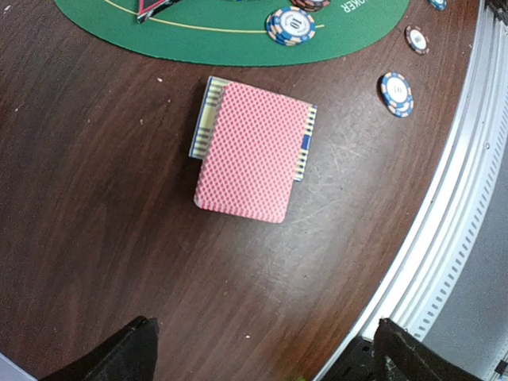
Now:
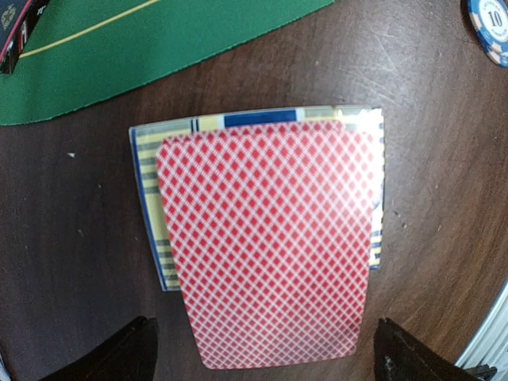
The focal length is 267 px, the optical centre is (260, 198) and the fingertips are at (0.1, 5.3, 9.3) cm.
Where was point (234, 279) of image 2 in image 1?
[234, 159]
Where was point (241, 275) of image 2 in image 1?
[238, 158]
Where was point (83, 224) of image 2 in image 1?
[146, 117]
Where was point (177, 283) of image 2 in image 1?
[200, 153]
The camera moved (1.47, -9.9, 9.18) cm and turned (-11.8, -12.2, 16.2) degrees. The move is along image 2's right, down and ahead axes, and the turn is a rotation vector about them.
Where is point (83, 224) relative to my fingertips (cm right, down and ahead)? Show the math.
Same point in image 1: (146, 117)
Lens distortion: too large to triangulate
Depth: about 11.3 cm
Right of the camera: about -8.8 cm
Down from the camera: about 1.3 cm
From the fingertips = (right, down, depth) - fingertips = (-8.8, 1.3, 11.3) - (0.1, 5.3, 9.3) = (-8.9, -4.0, 2.0) cm
Is that point where the fingertips would close? no
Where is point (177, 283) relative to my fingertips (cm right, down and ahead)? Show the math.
Same point in image 1: (200, 153)
Lens distortion: small
Corrected for the turn = (200, 153) rotated by (11.8, 12.2, -16.2) degrees = (238, 108)
Shift in y = 108 - 283 = -175 px
Pixels from centre = 108 - 198 = -90 px
Depth = (focal length * move down - pixels from centre * move ahead) / shift = (267 * (-9.9) - (-90) * 9.18) / (-175) = (-2643.3 - (-826.2)) / (-175) = -1817.1 / (-175) = 10.4 cm
Right of the camera: about -3.4 cm
Down from the camera: about 3.5 cm
From the fingertips = (right, down, depth) - fingertips = (-3.4, 3.5, 10.4) - (0.1, 5.3, 9.3) = (-3.5, -1.8, 1.1) cm
Is that point where the fingertips would close? no
